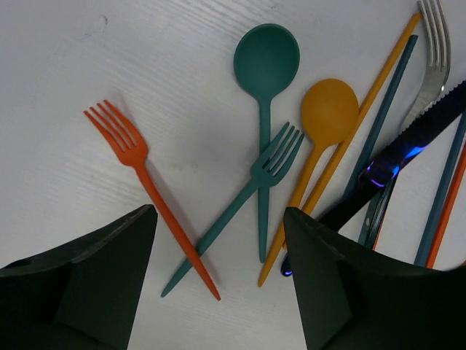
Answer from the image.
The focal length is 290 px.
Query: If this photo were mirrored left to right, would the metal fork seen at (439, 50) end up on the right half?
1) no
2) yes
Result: 1) no
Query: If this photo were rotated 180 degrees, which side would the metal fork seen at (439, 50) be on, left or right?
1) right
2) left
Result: 2) left
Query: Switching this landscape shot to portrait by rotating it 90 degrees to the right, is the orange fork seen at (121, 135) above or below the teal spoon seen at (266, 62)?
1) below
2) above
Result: 2) above
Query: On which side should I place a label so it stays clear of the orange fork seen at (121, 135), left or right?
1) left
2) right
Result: 2) right
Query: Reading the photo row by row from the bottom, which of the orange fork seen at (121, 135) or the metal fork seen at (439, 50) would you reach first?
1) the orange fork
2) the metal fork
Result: 1) the orange fork
